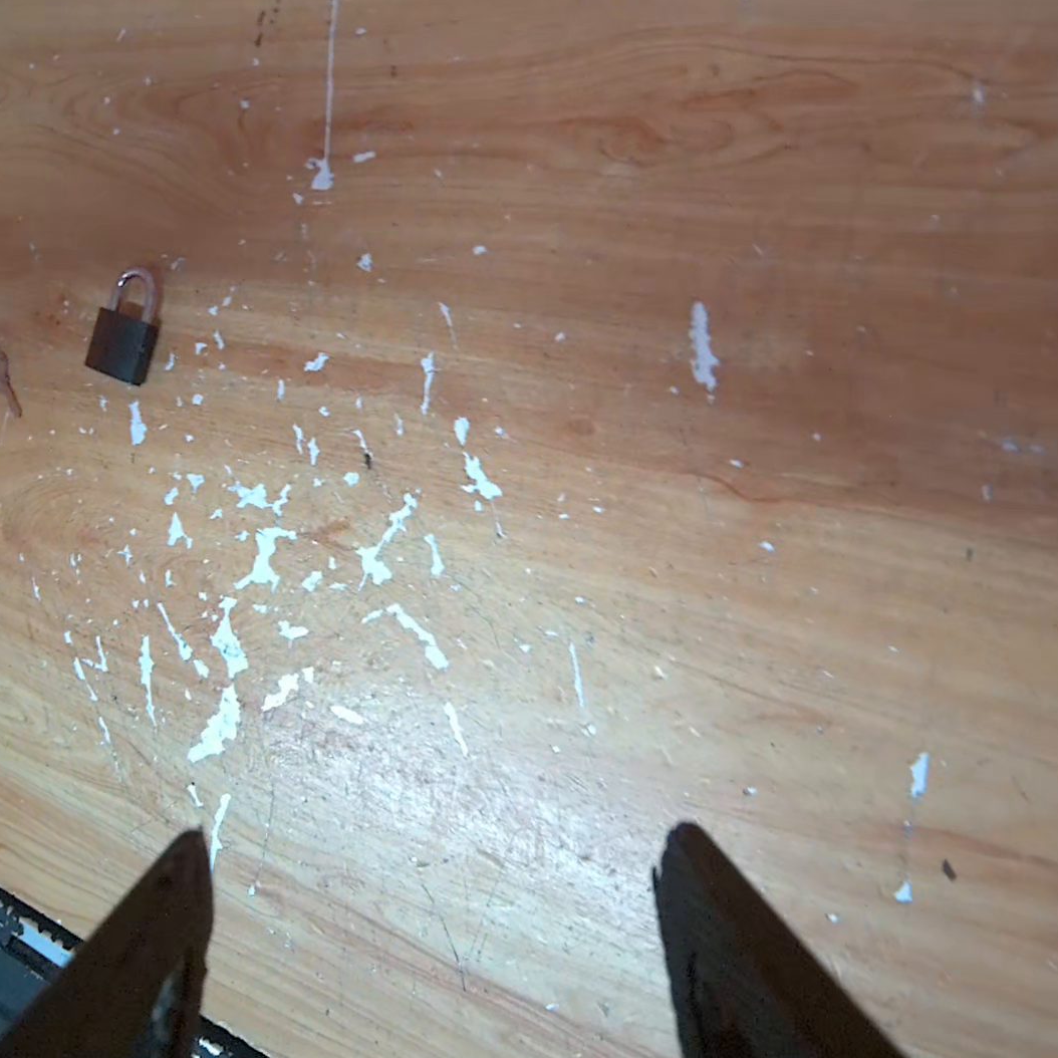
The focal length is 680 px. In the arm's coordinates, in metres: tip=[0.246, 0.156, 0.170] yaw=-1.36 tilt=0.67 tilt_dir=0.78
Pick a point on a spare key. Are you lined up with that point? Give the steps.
Spare key: pixel (0, 374)
Spot straight below the gripper: (609, 665)
Offset right in the image ~ -0.319 m
Offset up in the image ~ 0.126 m
Image right, in the arm's axes = (cos(yaw), sin(yaw)) = (cos(-1.36), sin(-1.36)) = (0.209, -0.978)
Image up, in the arm's axes = (-sin(yaw), cos(yaw)) = (0.978, 0.209)
Move = offset right * image right + offset up * image up = -0.319 * (0.209, -0.978) + 0.126 * (0.978, 0.209) = (0.057, 0.338) m
New position = tip + move = (0.246, 0.156) + (0.057, 0.338) = (0.303, 0.494) m
Distance to move = sqrt(0.057**2 + 0.338**2) = 0.343 m
Lined up (within 0.02 m)? 0.343 >= 0.02, so no
